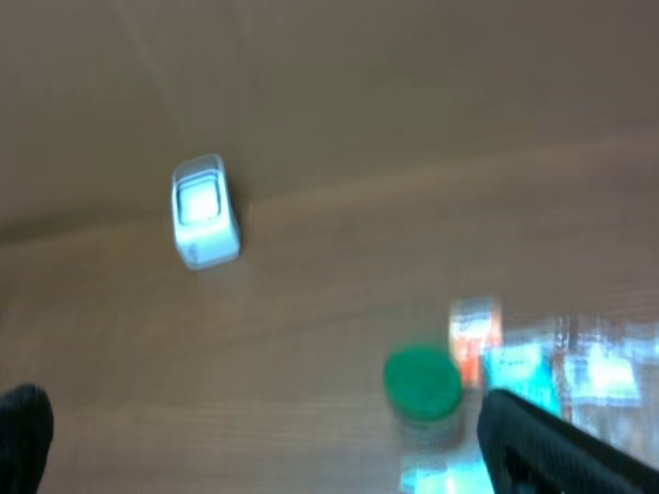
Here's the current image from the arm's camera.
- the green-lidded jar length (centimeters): 9.2
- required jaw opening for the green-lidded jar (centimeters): 5.9
